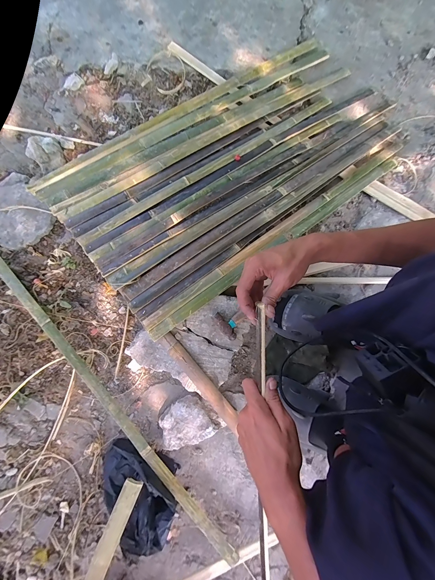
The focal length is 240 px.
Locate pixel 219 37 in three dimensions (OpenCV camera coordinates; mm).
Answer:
(7, -894, 838)

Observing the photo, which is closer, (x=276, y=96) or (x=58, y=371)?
(x=58, y=371)

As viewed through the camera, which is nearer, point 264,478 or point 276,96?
point 264,478

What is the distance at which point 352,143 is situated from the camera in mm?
724

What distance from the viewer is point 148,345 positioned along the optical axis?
594 millimetres

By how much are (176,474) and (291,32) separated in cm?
143.1

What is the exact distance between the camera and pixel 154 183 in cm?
67.3

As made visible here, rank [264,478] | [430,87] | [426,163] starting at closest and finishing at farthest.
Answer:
1. [264,478]
2. [426,163]
3. [430,87]

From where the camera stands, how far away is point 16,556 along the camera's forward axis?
1.802ft

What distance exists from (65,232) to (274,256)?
2.058 feet

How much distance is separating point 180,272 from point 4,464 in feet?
2.048

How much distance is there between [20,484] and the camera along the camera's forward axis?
1.849 feet

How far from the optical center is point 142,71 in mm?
813

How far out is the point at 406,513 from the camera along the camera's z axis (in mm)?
204

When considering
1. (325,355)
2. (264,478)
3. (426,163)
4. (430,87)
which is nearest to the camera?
(264,478)

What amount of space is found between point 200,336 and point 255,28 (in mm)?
1105

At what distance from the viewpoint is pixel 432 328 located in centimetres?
25.5

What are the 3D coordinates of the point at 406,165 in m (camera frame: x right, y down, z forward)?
(0.580, -0.383, 0.727)

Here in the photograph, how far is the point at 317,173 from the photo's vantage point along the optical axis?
69.2cm

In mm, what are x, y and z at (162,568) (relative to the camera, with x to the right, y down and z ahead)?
(-136, 691, 587)

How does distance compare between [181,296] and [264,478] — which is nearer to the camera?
[264,478]

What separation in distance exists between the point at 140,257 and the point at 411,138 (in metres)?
0.918

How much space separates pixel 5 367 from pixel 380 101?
1.373 metres
